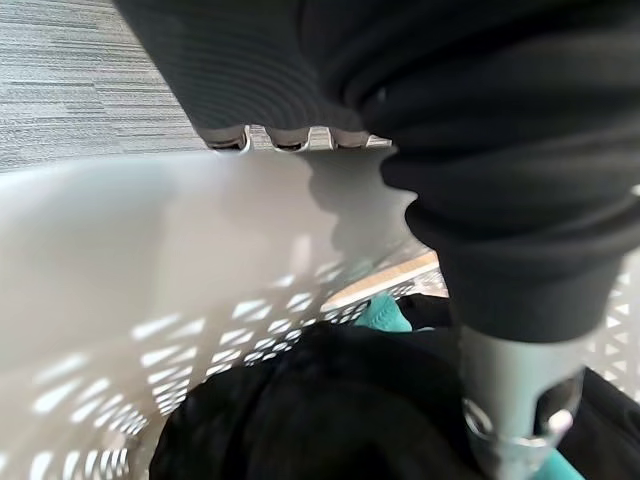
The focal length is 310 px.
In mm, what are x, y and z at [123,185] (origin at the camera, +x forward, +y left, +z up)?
(64, 42, 15)

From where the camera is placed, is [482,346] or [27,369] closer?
[482,346]

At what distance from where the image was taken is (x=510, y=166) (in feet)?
0.15

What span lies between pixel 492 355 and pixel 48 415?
0.14 metres

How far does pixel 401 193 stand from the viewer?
11.7 centimetres

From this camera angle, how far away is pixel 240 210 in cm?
8.3

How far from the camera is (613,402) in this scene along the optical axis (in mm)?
141

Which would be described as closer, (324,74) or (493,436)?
(324,74)

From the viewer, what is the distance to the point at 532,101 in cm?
4.1

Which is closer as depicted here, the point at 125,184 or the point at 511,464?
the point at 125,184

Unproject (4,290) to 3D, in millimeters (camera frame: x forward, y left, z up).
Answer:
(66, 69, -7)

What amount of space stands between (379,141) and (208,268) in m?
0.06

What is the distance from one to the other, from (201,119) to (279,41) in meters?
0.04

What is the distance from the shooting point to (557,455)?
94mm

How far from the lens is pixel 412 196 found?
0.12 metres

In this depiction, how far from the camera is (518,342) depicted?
61mm

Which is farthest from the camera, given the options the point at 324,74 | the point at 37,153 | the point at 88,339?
the point at 37,153

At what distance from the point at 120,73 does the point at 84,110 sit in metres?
0.13

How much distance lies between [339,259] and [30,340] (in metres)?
0.09

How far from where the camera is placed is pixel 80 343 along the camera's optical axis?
77mm

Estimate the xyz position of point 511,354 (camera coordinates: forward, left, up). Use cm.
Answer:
(6.3, -3.7, -1.9)

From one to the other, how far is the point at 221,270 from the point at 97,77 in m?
0.79

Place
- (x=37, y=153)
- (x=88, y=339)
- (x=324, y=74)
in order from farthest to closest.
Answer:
(x=37, y=153) > (x=88, y=339) > (x=324, y=74)
